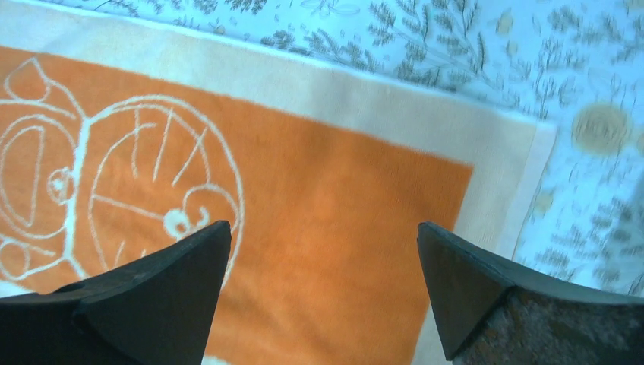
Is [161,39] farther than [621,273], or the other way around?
[161,39]

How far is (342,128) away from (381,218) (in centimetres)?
8.3

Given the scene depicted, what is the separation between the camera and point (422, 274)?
0.916 ft

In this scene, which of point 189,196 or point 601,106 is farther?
point 189,196

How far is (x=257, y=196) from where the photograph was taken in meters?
0.300

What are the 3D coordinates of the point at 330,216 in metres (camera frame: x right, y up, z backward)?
(0.005, -0.026, -0.288)

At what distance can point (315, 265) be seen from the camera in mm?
297

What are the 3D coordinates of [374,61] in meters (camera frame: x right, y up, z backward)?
(0.041, 0.103, -0.271)

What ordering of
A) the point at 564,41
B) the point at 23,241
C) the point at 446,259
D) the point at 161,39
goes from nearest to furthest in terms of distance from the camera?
1. the point at 446,259
2. the point at 564,41
3. the point at 161,39
4. the point at 23,241

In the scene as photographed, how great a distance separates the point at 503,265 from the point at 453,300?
2.3 centimetres

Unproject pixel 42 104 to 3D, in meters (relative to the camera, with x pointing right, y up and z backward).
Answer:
(-0.289, 0.084, -0.333)

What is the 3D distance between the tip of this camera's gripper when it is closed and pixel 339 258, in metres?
0.149

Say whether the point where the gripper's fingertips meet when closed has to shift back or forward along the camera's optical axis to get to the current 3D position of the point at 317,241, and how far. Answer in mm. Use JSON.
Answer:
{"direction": "forward", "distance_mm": 144}

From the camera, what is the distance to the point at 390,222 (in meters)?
0.278

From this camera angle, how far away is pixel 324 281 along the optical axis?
0.976ft

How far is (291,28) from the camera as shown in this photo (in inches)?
11.04

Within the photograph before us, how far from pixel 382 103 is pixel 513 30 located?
112 millimetres

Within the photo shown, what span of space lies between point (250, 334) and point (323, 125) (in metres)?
0.211

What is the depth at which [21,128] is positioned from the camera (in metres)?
0.342

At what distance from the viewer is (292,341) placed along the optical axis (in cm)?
31.0

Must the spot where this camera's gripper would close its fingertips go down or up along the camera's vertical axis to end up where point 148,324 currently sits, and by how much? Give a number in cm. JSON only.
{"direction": "down", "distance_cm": 1.7}

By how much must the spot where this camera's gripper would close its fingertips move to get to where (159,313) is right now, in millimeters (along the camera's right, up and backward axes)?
(-43, -17, 62)

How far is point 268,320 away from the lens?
0.313 m

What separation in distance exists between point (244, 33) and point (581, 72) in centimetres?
27.1

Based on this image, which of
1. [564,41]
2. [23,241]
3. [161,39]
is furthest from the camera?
[23,241]

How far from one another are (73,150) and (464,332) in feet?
1.268

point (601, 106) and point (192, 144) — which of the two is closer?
point (601, 106)
